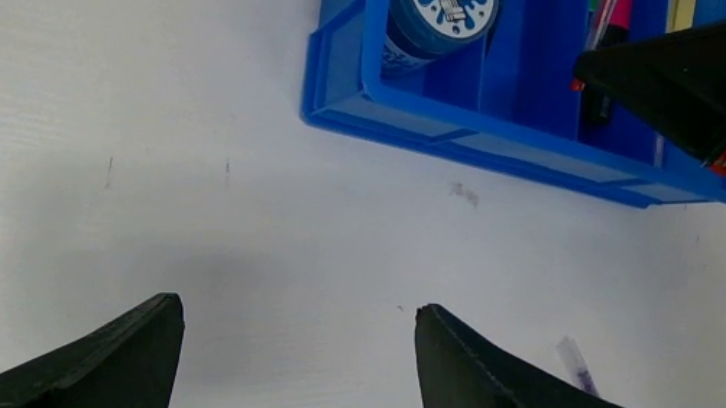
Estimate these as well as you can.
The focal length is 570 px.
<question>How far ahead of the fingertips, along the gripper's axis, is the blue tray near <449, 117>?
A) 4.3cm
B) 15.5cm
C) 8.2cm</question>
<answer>B</answer>
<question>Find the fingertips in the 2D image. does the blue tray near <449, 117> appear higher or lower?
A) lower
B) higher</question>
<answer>B</answer>
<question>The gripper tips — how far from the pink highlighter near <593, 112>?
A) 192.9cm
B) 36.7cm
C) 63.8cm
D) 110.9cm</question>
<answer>B</answer>
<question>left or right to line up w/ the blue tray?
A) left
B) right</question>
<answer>B</answer>
